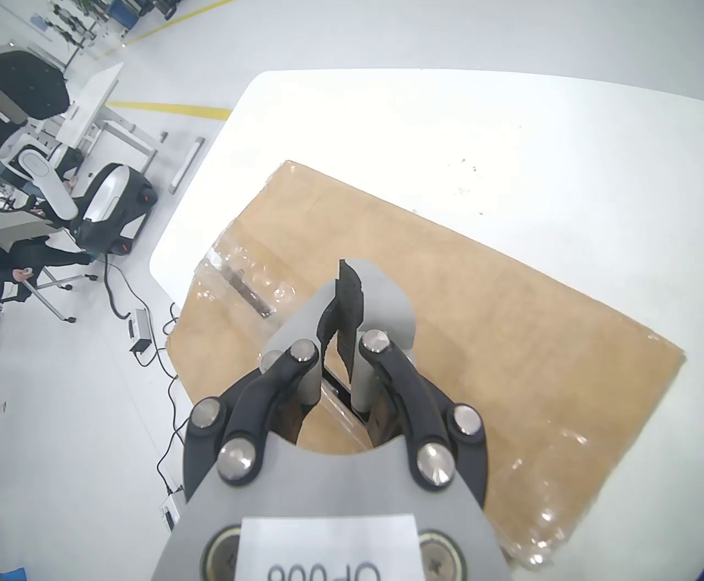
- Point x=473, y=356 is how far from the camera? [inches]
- ~5.6 inches
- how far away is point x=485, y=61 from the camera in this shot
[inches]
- ~40.8 inches
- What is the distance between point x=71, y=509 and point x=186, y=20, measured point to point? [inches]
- ~199.9 inches
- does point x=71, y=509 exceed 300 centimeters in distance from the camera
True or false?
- False
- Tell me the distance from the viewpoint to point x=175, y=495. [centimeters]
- ~116.9 centimeters
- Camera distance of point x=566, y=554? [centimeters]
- ~20.1 centimeters
